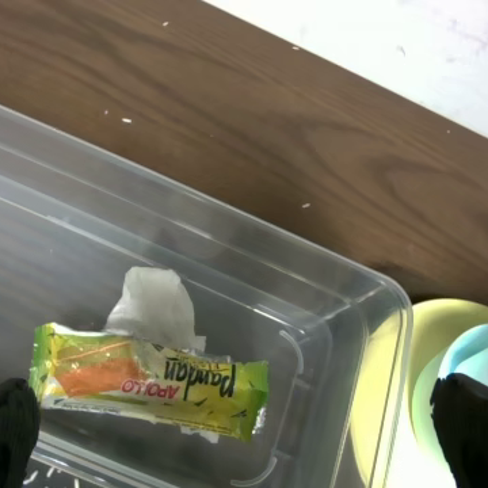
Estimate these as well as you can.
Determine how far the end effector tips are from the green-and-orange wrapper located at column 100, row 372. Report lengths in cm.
~16.7 centimeters

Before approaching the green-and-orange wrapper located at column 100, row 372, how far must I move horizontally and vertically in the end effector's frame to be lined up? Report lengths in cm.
left: 7.2 centimeters / down: 9.7 centimeters

